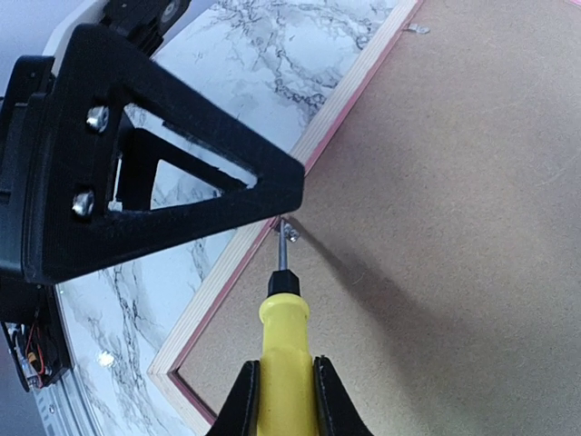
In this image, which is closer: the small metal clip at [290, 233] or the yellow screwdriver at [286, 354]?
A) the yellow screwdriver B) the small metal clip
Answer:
A) the yellow screwdriver
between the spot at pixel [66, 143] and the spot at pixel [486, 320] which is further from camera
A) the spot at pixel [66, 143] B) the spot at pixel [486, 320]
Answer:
B) the spot at pixel [486, 320]
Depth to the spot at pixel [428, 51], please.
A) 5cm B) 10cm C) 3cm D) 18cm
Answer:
D) 18cm
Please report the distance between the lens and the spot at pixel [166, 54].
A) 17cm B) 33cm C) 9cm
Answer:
B) 33cm
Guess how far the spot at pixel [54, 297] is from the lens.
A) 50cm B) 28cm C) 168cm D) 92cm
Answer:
B) 28cm
